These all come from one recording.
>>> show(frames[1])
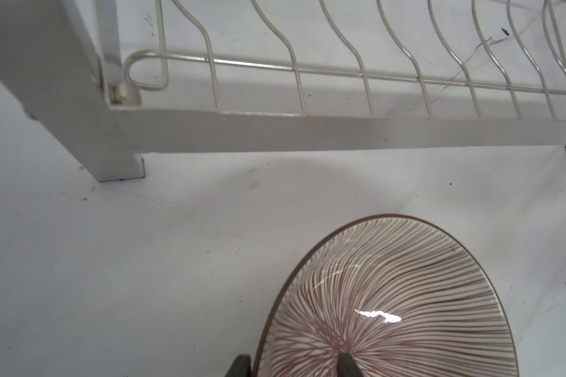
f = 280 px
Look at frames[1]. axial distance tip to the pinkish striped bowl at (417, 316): 0.04 m
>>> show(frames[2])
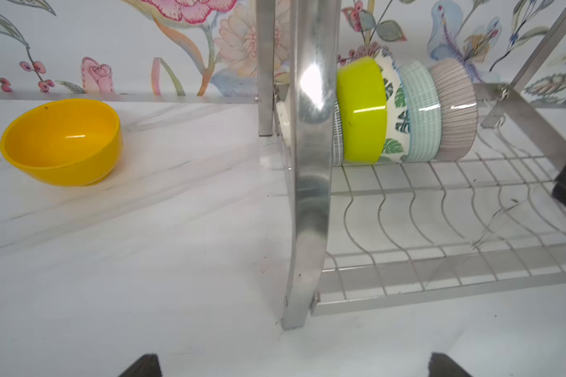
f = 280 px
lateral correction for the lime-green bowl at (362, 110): Right
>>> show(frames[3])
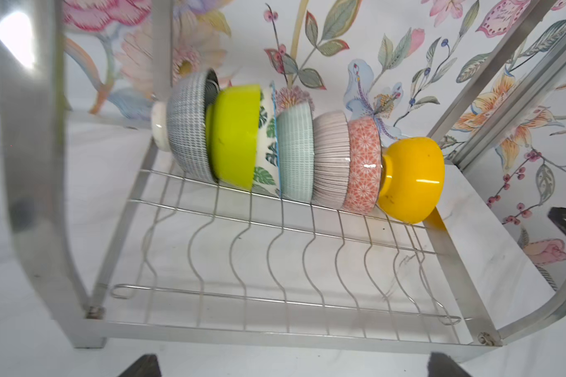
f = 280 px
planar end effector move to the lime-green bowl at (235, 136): Left by 0.05 m, then up by 0.03 m
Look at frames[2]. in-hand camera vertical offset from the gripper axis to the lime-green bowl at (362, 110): Up by 0.05 m
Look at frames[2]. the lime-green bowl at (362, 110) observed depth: 0.28 m
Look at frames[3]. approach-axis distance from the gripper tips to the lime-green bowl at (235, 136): 0.21 m
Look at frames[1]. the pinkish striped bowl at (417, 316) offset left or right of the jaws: Right by 0.06 m
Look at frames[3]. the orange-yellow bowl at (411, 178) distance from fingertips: 0.29 m
